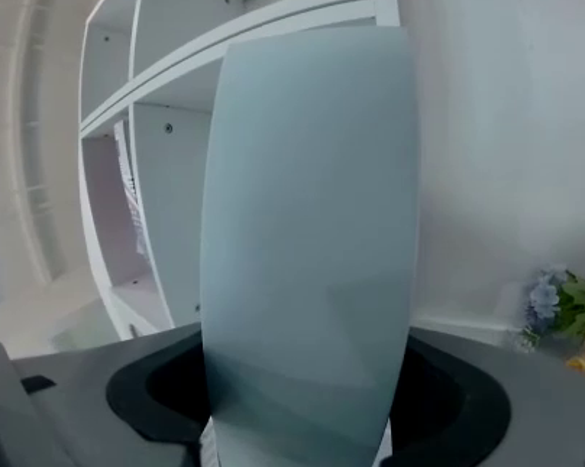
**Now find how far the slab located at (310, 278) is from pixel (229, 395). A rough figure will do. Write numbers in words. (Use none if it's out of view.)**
Six centimetres.

